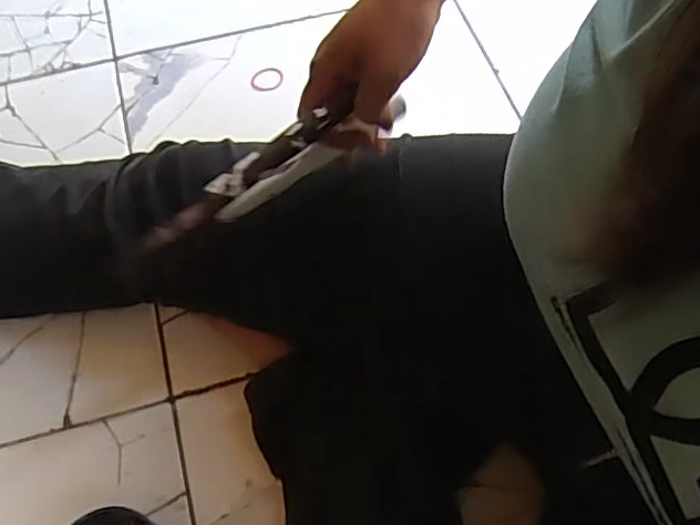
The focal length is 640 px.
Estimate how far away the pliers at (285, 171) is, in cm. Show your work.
Opposite edges: (142, 250), (399, 96)
True size across the view ≈ 18.1 cm
Apparent size = √((399 − 142)² + (250 − 96)²) = 300 px
Depth = focal length × true size ÷ apparent size = 640 × 18.1 ÷ 300 = 38.6 cm
